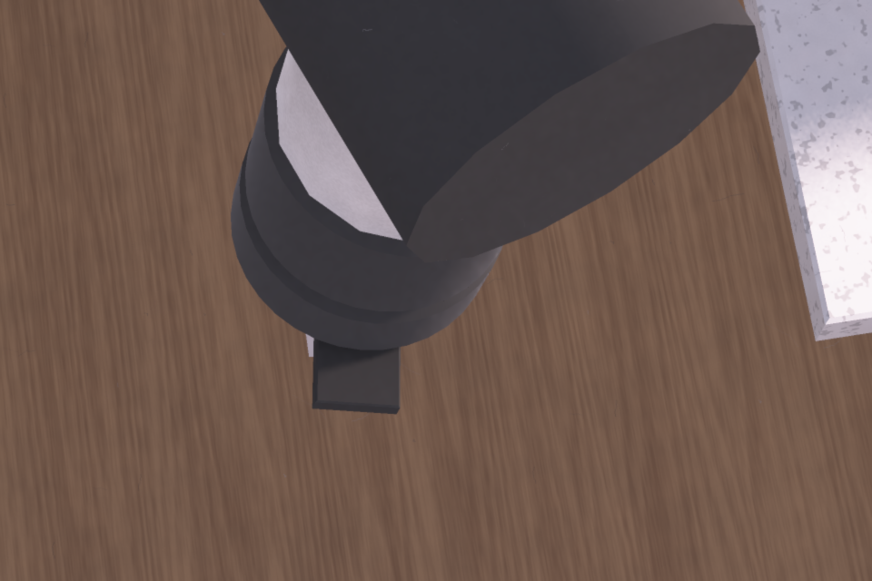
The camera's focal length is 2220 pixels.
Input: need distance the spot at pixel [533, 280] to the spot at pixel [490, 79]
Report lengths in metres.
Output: Roughly 1.35 m.
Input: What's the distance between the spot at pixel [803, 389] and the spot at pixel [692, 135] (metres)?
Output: Roughly 0.23 m.
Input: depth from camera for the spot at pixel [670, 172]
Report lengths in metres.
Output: Roughly 1.79 m.
